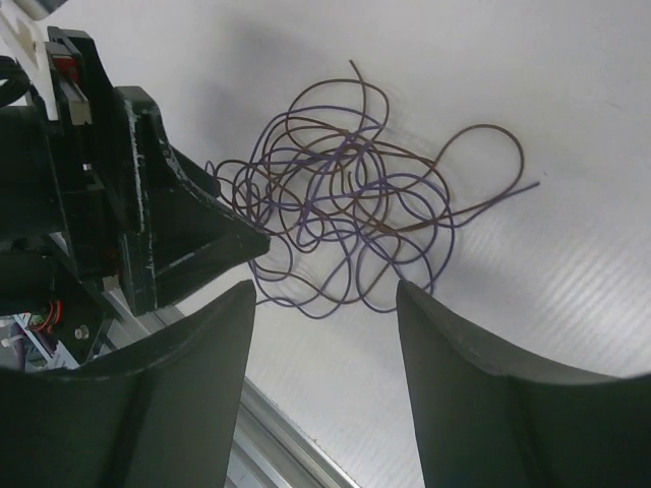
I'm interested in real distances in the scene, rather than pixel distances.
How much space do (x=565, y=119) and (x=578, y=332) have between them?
112 mm

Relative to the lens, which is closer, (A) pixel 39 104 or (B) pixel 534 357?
(B) pixel 534 357

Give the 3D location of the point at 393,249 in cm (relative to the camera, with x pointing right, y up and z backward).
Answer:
(4.0, -0.3, -24.4)

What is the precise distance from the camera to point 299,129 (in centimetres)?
27.1

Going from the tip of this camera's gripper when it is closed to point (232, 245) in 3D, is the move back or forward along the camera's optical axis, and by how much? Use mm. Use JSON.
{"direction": "forward", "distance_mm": 63}

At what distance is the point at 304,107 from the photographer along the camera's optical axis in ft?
0.89

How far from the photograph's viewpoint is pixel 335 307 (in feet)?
0.86

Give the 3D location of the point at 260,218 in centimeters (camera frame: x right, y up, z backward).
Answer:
(-4.9, 2.0, -28.6)

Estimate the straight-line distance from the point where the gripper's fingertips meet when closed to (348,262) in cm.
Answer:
10.9

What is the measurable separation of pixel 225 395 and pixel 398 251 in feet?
0.52

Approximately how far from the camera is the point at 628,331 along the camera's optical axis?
0.631ft

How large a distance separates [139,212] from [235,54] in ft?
0.62

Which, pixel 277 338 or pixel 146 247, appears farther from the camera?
pixel 277 338

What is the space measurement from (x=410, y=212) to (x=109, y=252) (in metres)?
0.16

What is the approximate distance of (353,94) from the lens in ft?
0.83

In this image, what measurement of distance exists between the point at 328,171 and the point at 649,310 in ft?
0.63

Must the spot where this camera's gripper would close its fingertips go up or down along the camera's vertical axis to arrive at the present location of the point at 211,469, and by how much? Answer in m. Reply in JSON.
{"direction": "down", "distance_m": 0.038}

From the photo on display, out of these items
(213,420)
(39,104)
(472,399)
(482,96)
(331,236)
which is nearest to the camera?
(472,399)

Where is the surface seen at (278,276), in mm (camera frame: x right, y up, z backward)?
(-36, -22, -280)

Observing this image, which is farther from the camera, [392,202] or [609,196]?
[392,202]

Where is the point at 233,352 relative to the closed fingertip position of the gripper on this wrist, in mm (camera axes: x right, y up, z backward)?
(-27, -14, 34)

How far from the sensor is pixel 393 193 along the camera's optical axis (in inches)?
9.59

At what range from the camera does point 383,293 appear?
0.25m

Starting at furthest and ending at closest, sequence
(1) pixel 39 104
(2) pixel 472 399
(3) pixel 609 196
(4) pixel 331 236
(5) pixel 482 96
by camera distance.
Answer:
1. (4) pixel 331 236
2. (5) pixel 482 96
3. (3) pixel 609 196
4. (1) pixel 39 104
5. (2) pixel 472 399

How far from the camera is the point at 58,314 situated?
0.38m

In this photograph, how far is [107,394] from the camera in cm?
5.1

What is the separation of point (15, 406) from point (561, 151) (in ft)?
0.77
